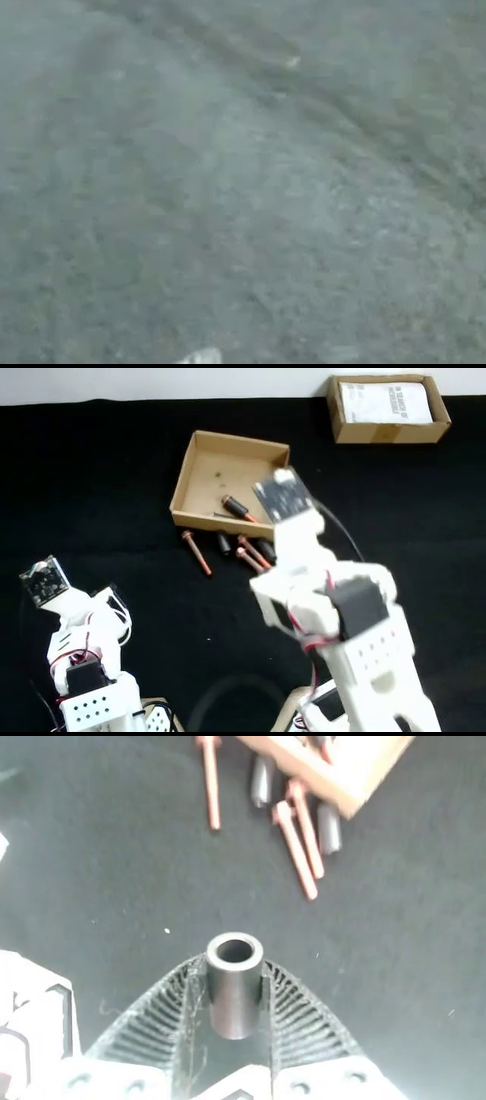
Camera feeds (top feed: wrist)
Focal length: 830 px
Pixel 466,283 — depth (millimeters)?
178 mm.

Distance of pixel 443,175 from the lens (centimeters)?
18.8 cm, roughly.

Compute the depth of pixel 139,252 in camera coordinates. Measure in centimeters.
It's 16.6 cm away.

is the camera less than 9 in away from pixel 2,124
Yes.

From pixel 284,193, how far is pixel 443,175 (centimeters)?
Roughly 3.8 cm.

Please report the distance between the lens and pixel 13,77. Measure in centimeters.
Somewhere near 17.6 cm.

